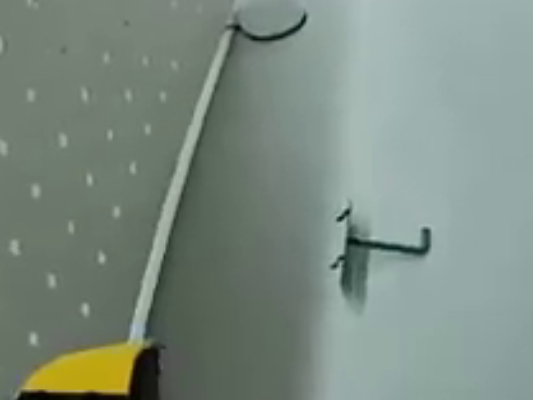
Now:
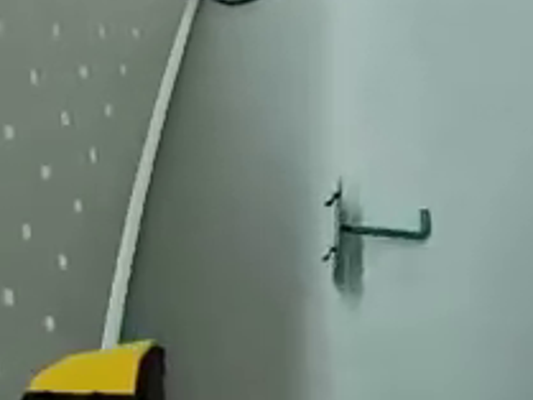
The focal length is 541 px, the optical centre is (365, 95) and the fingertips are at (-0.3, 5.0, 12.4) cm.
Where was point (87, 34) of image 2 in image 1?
[132, 62]
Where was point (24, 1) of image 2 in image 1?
[78, 30]
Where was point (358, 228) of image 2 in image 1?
[366, 241]
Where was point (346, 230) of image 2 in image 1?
[355, 243]
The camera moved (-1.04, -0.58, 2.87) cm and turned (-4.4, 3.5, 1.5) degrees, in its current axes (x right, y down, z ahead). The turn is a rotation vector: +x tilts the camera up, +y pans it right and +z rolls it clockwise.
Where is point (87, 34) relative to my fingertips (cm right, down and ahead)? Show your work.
Same point in image 1: (132, 62)
Lens distortion: too large to triangulate
Depth ≈ 21.8 cm
Right of the camera ≈ -12.4 cm
Down from the camera ≈ -2.7 cm
Offset = (right, down, depth) - fingertips = (-12.4, -2.7, 21.8) - (-0.3, 5.0, 12.4) = (-12.1, -7.7, 9.4) cm
If I closed now, would that point be between the fingertips? no
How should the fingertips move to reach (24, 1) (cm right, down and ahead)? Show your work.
Same point in image 1: (78, 30)
Lens distortion: too large to triangulate
Depth ≈ 17.0 cm
Right of the camera ≈ -12.7 cm
Down from the camera ≈ -3.5 cm
Offset = (right, down, depth) - fingertips = (-12.7, -3.5, 17.0) - (-0.3, 5.0, 12.4) = (-12.4, -8.5, 4.6) cm
If I closed now, would that point be between the fingertips? no
